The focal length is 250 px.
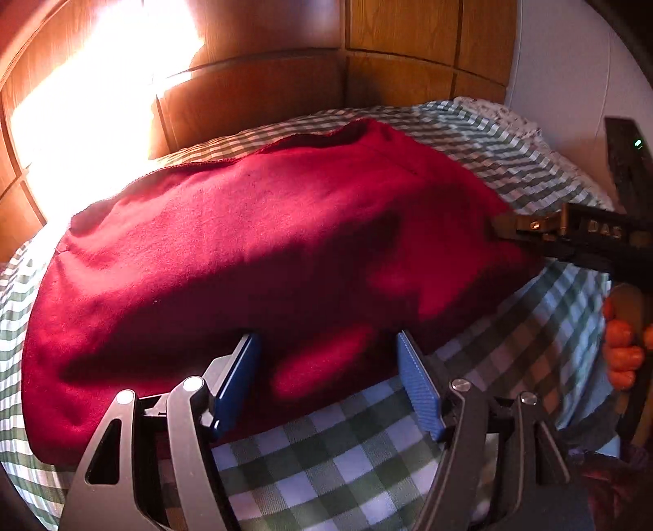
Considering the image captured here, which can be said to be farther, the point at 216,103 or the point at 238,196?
the point at 216,103

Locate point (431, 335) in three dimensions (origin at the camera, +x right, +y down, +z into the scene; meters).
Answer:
(0.055, 0.033, 0.119)

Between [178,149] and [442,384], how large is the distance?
1.734 feet

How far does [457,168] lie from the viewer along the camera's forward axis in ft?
0.66

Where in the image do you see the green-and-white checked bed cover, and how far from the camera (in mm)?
(326, 461), 103 mm

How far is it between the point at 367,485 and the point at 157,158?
0.57 metres

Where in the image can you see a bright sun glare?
(89, 102)

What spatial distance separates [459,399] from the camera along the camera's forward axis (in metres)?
0.06

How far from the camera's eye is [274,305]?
114 millimetres

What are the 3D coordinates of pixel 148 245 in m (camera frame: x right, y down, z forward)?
(-0.112, -0.016, 0.129)

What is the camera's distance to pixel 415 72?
47.8 centimetres

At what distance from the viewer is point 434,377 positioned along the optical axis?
0.251ft

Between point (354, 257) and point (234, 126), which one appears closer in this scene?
point (354, 257)

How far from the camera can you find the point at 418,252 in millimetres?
138

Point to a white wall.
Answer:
[571, 82]

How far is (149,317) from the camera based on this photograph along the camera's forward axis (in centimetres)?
9.8

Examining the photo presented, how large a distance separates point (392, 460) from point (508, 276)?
133 millimetres

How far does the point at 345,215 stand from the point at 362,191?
3.1 cm

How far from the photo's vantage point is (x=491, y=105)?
0.55m

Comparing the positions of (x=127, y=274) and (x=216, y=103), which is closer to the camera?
(x=127, y=274)

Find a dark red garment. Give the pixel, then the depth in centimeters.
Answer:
(253, 244), 12.4 centimeters
